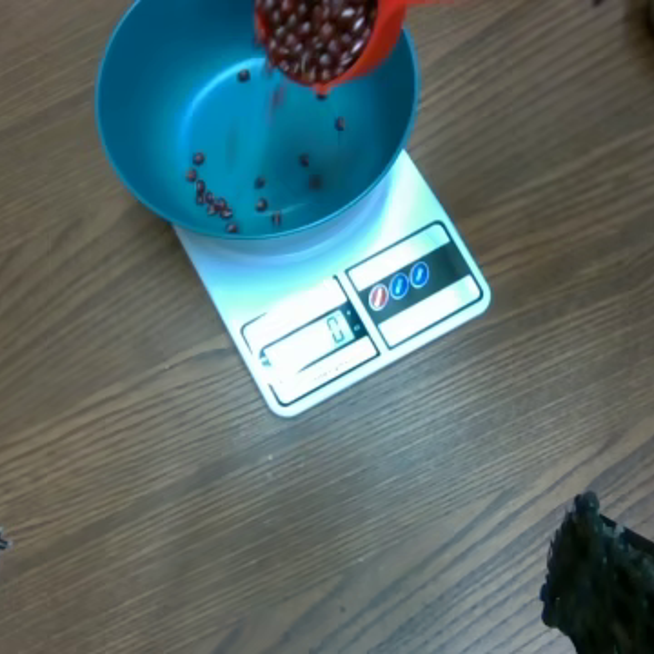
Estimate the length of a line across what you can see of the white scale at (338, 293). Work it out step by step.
Physical span ≈ 15.0 cm
Edges: (228, 326), (443, 214)
Span in pixels = sqrt((443 - 228)^2 + (326 - 214)^2) = 242 px
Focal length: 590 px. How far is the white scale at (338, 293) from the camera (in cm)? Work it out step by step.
Distance = focal length * physical span / span in pixels = 590 * 15.0 / 242 = 36.6 cm
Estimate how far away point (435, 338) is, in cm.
35.8
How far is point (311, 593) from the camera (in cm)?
34.6
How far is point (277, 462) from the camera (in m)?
0.363
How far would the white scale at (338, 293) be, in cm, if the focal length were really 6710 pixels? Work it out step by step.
Distance = focal length * physical span / span in pixels = 6710 * 15.0 / 242 = 415.9 cm
